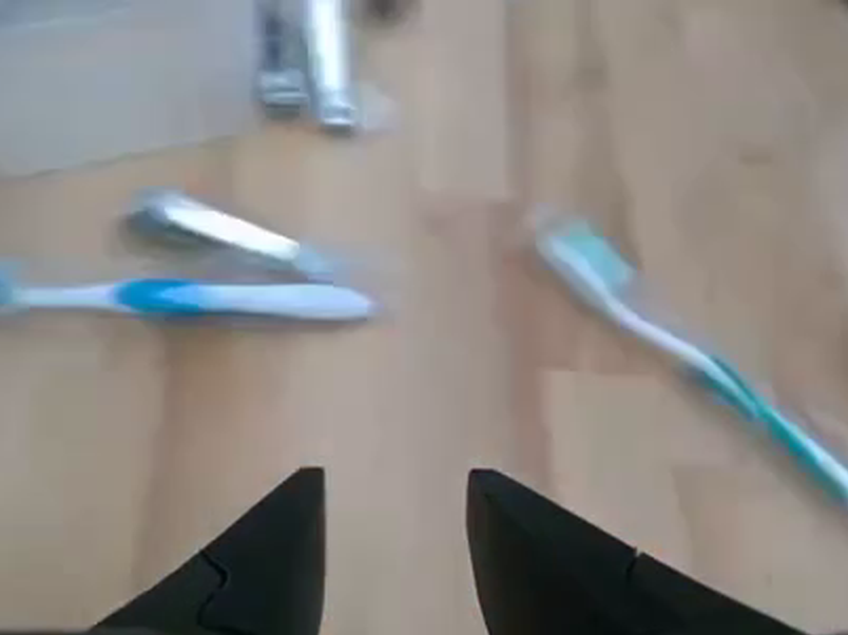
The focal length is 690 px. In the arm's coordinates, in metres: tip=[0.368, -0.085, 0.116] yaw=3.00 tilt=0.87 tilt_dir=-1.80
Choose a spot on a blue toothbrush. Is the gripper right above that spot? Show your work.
Blue toothbrush: pixel (155, 298)
Going straight down, the gripper lands at: (337, 628)
Offset right in the image ≈ -0.066 m
Offset up in the image ≈ 0.106 m
Image right, in the arm's axes = (cos(yaw), sin(yaw)) = (cos(3.00), sin(3.00)) = (-0.990, 0.141)
Image up, in the arm's axes = (-sin(yaw), cos(yaw)) = (-0.141, -0.990)
Move = offset right × image right + offset up × image up = -0.066 × (-0.990, 0.141) + 0.106 × (-0.141, -0.990) = (0.050, -0.114) m
Target = tip + move = (0.368, -0.085) + (0.050, -0.114) = (0.418, -0.199) m
Length of the move = √(0.050² + (-0.114)²) = 0.124 m
Lined up (within 0.02 m)? 0.124 ≥ 0.02, so no
